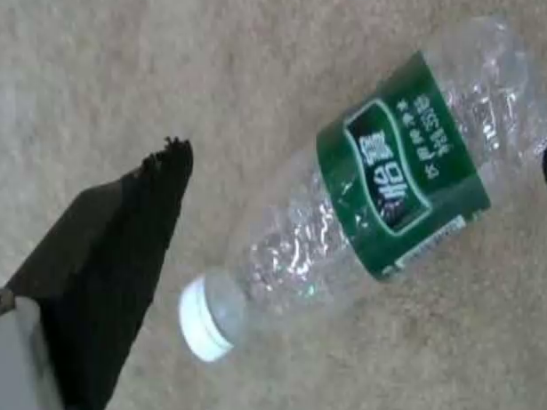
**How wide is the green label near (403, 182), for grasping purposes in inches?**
2.2

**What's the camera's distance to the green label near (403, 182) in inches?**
6.8

